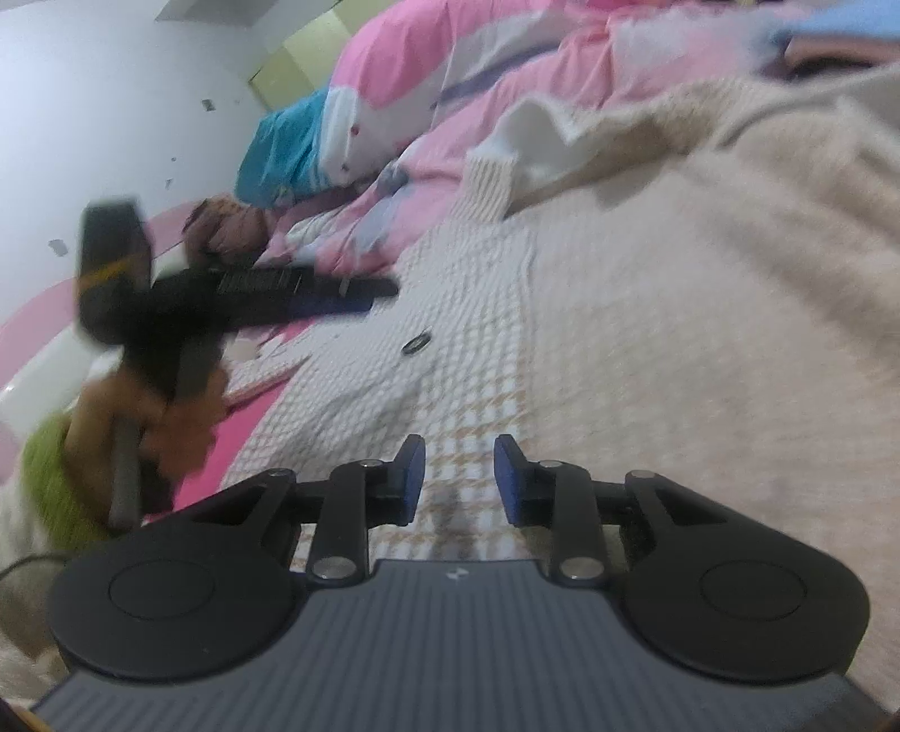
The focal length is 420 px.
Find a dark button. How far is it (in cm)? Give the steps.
Location: (416, 343)
Edge pixels: (402, 355), (431, 333)
Apparent size = √((431 - 402)² + (355 - 333)²) = 36 px
Actual size ≈ 2.9 cm
Depth = focal length · actual size / apparent size = 420 · 2.9 / 36 = 33.8 cm
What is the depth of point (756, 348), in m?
0.13
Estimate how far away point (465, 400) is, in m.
0.23
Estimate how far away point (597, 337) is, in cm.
20.7
